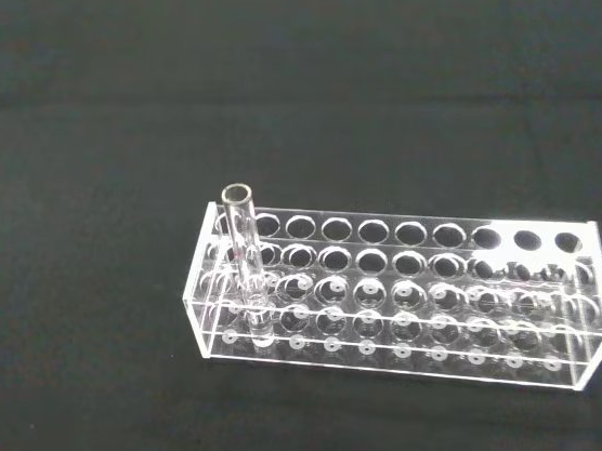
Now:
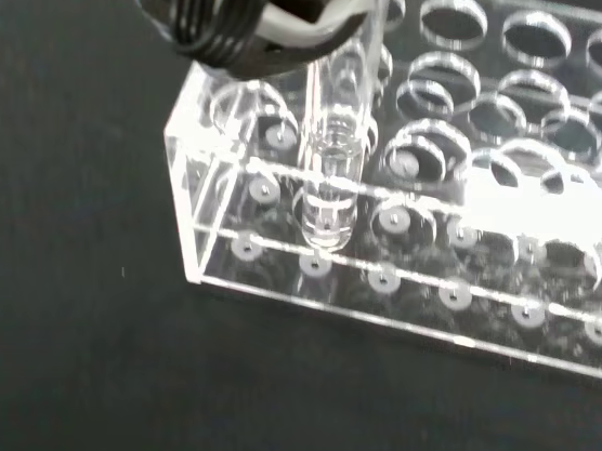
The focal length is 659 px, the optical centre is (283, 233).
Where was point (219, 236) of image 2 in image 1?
[215, 334]
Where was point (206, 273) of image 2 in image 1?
[211, 352]
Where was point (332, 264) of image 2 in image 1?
[274, 340]
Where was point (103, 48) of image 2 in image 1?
[146, 243]
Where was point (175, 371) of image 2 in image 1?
[202, 401]
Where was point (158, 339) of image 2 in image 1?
[192, 388]
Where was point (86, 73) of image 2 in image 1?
[139, 259]
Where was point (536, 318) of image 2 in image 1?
[371, 350]
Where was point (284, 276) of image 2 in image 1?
[249, 348]
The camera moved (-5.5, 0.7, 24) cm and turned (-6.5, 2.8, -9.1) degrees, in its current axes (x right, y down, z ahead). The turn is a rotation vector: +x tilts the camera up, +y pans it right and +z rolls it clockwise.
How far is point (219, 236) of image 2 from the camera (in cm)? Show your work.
Match in image 1: (215, 334)
Lens distortion: small
With the camera's turn undone = (215, 334) rotated by (6.5, -2.8, 9.1) degrees = (174, 245)
Parallax in x = 174 - 219 = -45 px
Pixels from centre = 174 - 283 = -109 px
Depth = (focal length · move right - pixels from centre · move ahead) / parallax = (659 · (-5.5) - (-109) · 24) / (-45) = (-3624.5 - (-2616)) / (-45) = -1008.5 / (-45) = 22.4 cm
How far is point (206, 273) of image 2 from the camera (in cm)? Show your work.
Match in image 1: (211, 352)
Lens distortion: small
With the camera's turn undone = (211, 352) rotated by (6.5, -2.8, 9.1) degrees = (167, 262)
Parallax in x = 167 - 206 = -39 px
Pixels from centre = 167 - 283 = -116 px
Depth = (focal length · move right - pixels from centre · move ahead) / parallax = (659 · (-5.5) - (-116) · 24) / (-39) = (-3624.5 - (-2784)) / (-39) = -840.5 / (-39) = 21.6 cm
